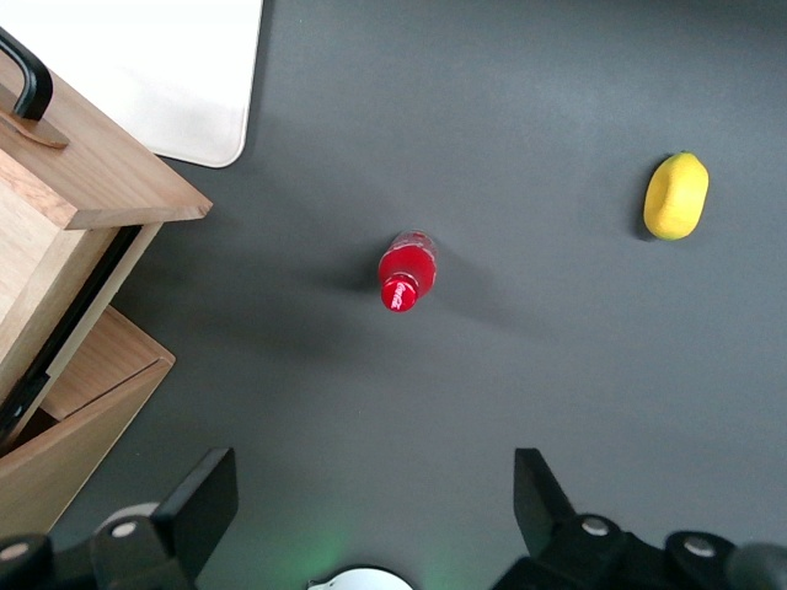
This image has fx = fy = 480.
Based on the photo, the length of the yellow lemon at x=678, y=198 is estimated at 8.7 centimeters.
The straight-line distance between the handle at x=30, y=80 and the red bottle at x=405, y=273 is 26.5 centimeters.
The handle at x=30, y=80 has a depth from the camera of 26.7 centimeters.
